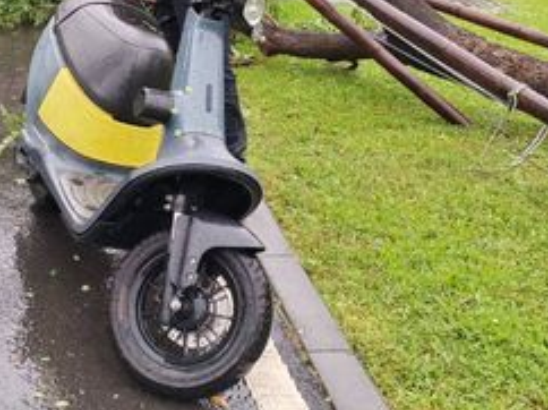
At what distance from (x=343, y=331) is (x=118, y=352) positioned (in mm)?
838

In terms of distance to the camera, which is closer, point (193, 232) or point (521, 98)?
point (193, 232)

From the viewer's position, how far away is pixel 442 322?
3314 millimetres

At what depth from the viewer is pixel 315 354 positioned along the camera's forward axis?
3.08 meters

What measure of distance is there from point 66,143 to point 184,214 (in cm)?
83

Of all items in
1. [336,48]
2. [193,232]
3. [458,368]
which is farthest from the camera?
[336,48]

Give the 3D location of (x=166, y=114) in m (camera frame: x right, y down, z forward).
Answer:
(-0.34, -0.29, 2.74)

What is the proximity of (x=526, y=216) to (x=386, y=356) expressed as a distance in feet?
5.33

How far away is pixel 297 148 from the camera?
4932mm

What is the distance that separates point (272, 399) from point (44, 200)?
1.52 meters

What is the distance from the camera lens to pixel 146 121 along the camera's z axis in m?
2.93

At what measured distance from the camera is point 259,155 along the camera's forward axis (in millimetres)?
4789

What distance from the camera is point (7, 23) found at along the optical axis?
21.8 ft

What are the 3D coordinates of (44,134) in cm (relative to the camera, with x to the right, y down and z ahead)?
(-90, -27, 332)

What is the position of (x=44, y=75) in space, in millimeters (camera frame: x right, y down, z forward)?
(-910, -507, 3339)

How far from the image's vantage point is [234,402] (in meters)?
2.81

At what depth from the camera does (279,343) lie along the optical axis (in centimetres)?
317

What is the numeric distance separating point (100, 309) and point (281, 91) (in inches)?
120

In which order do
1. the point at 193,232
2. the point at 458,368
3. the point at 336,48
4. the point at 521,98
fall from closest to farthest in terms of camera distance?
the point at 193,232 < the point at 458,368 < the point at 521,98 < the point at 336,48

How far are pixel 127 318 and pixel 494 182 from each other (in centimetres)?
263

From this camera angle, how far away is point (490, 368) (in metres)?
3.07

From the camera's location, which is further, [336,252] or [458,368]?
[336,252]
